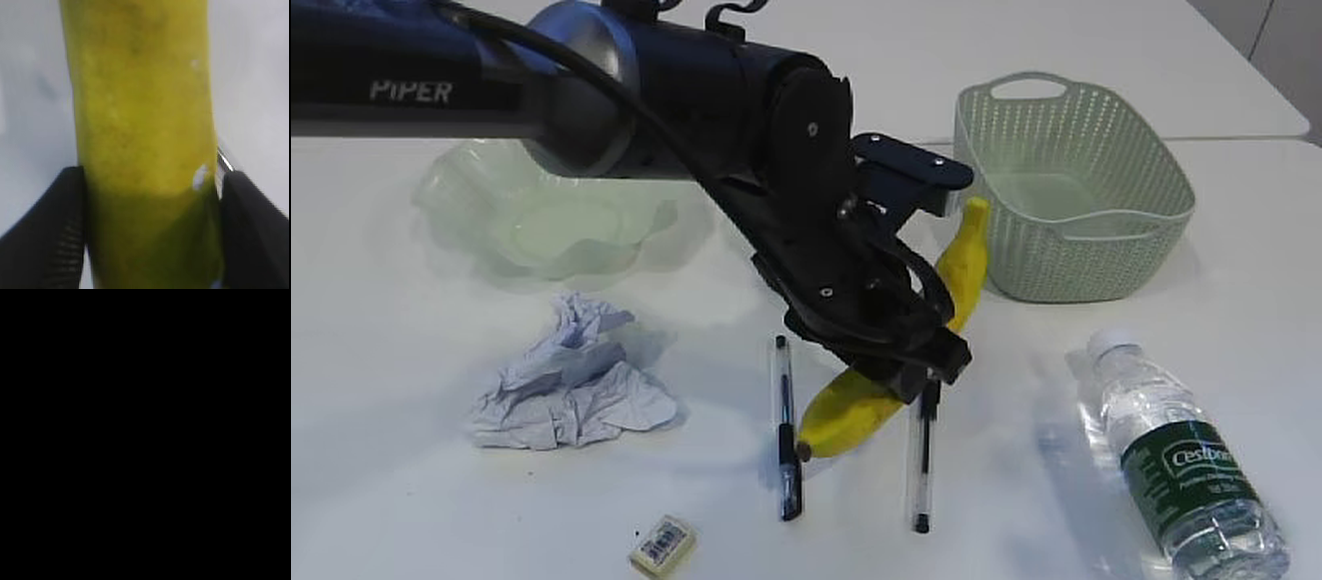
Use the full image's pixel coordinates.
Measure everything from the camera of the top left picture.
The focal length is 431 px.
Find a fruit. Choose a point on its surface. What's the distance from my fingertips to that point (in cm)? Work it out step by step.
Where the fingertips would meet: pixel (154, 201), depth ≈ 12.0 cm
Fruit: pixel (138, 67), depth ≈ 9.7 cm
Forward = object depth − fingertip depth = 9.7 − 12.0 = -2.3 cm
Right of the fingertips ≈ -0.4 cm
Down from the fingertips ≈ -3.6 cm
Total distance = √(forward² + right² + down²) = √((-2.3)² + (-0.4)² + (-3.6)²) = 4.3 cm
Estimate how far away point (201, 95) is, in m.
0.105
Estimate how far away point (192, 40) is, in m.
0.103
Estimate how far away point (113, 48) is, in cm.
9.7
